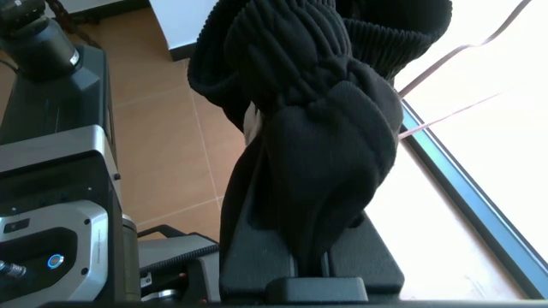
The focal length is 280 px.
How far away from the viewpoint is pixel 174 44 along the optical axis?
1.730 m

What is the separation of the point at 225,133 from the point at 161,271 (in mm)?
741

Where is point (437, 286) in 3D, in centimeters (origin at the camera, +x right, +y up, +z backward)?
(59.5, -47.6, -98.6)

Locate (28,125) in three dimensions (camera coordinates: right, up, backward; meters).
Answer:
(-0.363, 0.043, -0.404)

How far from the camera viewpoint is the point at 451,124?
127.1cm

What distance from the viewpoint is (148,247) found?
0.873 meters

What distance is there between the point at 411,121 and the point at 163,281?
1209mm

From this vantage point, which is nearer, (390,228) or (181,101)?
(390,228)

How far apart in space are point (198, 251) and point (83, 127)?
561 mm

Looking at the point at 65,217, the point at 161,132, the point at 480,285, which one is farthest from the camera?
the point at 161,132

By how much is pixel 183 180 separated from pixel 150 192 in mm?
155

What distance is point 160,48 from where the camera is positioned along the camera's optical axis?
1859mm

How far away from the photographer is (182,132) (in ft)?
4.698

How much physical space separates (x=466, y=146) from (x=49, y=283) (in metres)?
1.472

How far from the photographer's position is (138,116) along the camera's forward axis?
59.70 inches

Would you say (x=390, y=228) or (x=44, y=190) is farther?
(x=390, y=228)

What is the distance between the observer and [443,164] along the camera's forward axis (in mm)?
1184

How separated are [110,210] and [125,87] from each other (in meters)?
1.545

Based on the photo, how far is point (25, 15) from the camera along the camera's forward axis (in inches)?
15.04

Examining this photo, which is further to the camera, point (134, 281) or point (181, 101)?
point (181, 101)

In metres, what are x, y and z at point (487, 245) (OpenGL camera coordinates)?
(0.815, -0.348, -1.036)

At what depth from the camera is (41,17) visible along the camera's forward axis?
40.7 centimetres

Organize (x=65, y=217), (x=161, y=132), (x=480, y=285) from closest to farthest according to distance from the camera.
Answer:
(x=65, y=217) → (x=480, y=285) → (x=161, y=132)
